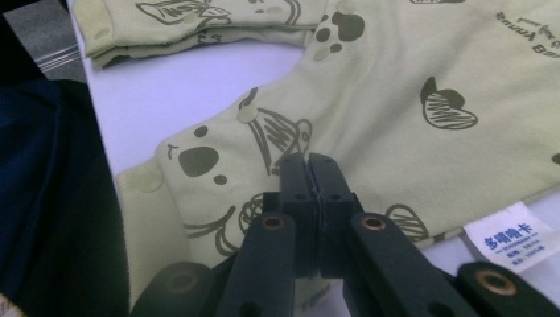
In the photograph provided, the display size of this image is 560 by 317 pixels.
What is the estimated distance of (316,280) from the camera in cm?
8.7

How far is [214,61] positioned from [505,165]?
150 millimetres

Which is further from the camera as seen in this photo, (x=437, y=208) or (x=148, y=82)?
(x=148, y=82)

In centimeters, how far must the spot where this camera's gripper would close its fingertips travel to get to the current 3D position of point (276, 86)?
4.1

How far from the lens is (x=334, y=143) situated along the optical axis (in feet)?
0.335

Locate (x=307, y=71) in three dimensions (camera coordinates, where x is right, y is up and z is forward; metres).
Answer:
(0.012, 0.038, 0.128)

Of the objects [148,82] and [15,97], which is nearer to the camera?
[148,82]

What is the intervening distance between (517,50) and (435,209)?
120mm

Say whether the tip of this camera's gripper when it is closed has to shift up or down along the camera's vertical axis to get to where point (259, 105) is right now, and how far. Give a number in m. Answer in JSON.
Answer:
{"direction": "up", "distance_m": 0.028}

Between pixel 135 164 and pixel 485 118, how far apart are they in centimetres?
16.3

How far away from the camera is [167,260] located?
86 millimetres

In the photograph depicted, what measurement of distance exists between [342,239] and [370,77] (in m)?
0.080

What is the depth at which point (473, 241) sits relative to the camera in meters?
0.100

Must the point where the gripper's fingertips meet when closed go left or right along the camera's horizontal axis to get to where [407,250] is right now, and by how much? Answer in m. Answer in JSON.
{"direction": "right", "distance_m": 0.017}

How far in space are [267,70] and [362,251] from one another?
0.121 metres

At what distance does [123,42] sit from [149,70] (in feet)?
0.067

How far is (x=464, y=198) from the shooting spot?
0.347ft

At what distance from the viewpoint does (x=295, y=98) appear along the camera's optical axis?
116 millimetres

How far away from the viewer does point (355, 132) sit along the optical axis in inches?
4.02

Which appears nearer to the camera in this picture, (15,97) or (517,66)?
(517,66)

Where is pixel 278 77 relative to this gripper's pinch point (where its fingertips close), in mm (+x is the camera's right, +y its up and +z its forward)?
(-10, 50, 42)

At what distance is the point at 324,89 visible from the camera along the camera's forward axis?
118 mm

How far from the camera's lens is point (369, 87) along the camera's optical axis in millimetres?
117

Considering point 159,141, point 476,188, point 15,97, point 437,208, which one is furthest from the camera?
point 15,97

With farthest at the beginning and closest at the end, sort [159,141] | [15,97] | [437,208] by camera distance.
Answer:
[15,97], [159,141], [437,208]

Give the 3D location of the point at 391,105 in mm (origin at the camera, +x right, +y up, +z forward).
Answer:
(43, 20, 110)

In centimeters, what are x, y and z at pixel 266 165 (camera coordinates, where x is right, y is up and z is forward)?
(-0.5, -0.3, 9.9)
